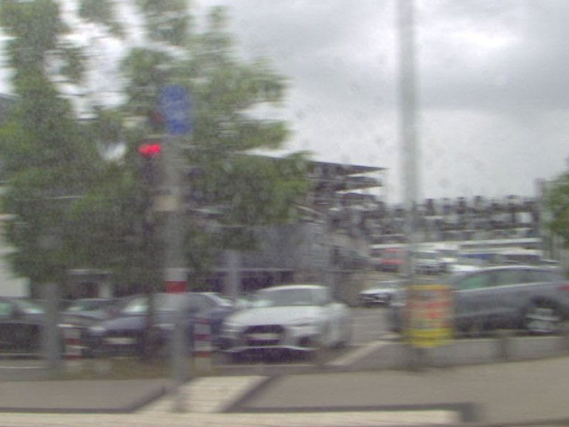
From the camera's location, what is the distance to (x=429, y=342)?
1039cm

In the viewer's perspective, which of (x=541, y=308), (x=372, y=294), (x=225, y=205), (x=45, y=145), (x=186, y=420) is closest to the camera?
(x=186, y=420)

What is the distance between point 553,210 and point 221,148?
23.5 meters

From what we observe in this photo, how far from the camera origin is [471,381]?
31.9 feet

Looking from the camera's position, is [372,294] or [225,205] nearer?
[225,205]

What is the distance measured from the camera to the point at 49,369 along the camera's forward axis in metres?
12.7

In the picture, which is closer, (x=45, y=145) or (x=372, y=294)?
(x=45, y=145)

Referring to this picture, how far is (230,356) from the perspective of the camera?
13487 millimetres

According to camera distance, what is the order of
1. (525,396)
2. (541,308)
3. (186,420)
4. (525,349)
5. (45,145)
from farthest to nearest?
(541,308), (525,349), (45,145), (525,396), (186,420)

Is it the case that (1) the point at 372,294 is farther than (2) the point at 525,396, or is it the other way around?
(1) the point at 372,294

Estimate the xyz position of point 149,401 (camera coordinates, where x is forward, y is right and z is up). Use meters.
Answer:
(8.88, -1.74, -2.31)

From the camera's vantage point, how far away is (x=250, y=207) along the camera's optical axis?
1039 cm

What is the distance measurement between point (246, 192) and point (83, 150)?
2487mm

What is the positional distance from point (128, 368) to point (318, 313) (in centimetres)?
409

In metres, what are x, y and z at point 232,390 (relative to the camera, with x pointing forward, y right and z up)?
(9.45, -0.70, -2.29)

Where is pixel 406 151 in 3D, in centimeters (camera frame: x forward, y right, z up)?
(1077, 177, 85)

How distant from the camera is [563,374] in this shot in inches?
407

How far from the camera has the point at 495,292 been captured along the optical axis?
55.9ft

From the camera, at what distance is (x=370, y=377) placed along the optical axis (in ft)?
33.5

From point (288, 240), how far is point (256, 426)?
45678mm

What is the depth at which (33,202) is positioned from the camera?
11.3 metres

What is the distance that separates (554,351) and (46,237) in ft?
29.4

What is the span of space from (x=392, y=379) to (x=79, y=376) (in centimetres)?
482
